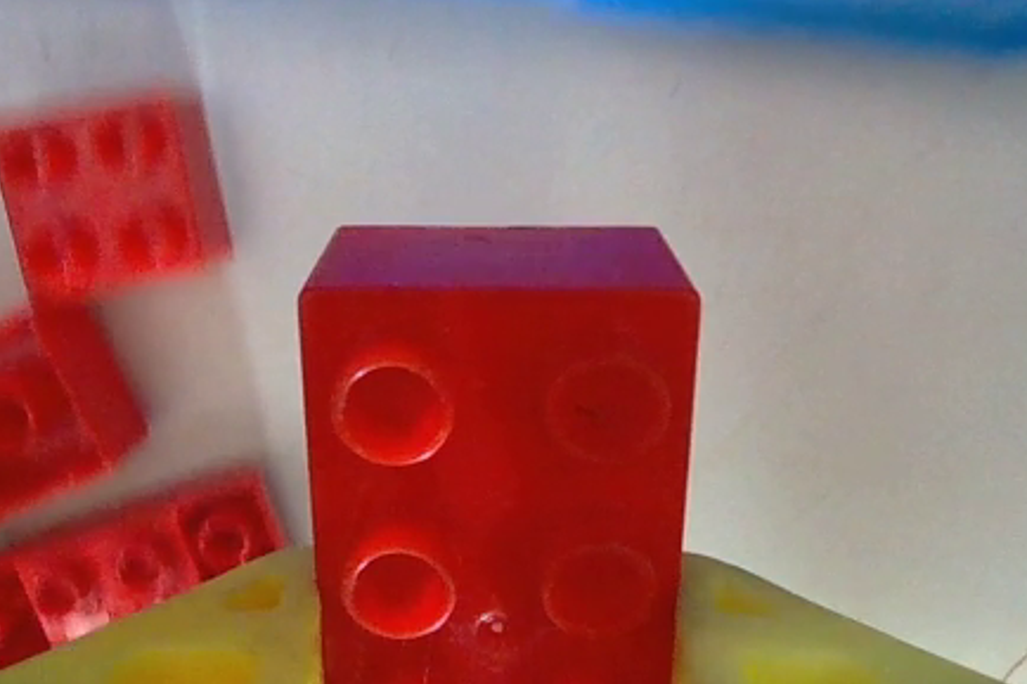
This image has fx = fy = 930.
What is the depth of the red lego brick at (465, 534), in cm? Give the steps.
Actual size ≈ 3.0 cm
Edges: (315, 534), (680, 534)
Size in the image = 680 − 315 = 365 px
Distance = focal length × actual size / size in the image = 930 × 3.0 / 365 = 7.6 cm
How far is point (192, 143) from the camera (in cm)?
16.1
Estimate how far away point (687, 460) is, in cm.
7.5
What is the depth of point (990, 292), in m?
0.178
